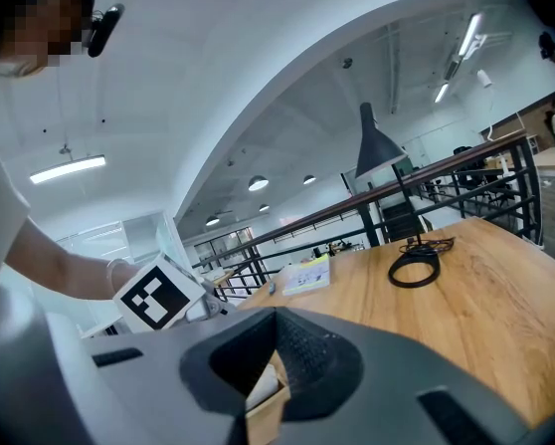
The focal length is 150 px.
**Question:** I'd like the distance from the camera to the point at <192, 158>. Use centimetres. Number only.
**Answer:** 194.2

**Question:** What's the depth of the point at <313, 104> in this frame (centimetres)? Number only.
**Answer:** 299.3

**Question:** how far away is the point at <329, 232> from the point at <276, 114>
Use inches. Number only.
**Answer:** 175.1

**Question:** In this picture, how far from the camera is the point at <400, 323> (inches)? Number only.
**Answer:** 7.7

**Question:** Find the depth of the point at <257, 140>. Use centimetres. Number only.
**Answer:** 354.1

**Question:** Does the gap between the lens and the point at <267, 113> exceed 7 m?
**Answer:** no

